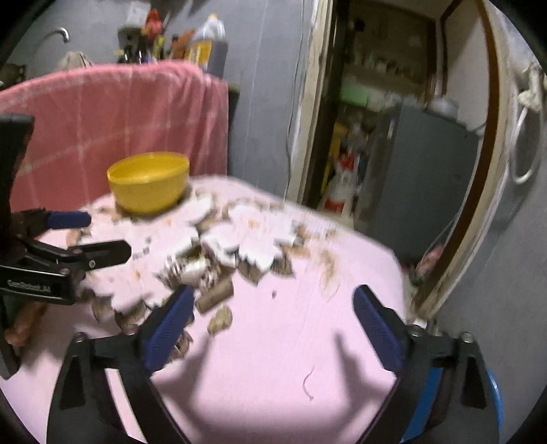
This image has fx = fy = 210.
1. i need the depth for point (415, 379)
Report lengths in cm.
approximately 4 centimetres
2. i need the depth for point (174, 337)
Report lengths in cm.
approximately 8 centimetres
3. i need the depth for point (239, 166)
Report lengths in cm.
approximately 70 centimetres
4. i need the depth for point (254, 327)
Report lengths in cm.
approximately 15 centimetres
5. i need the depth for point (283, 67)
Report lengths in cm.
approximately 51 centimetres
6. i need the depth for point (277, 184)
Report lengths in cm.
approximately 70 centimetres
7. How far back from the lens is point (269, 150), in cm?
approximately 65 centimetres
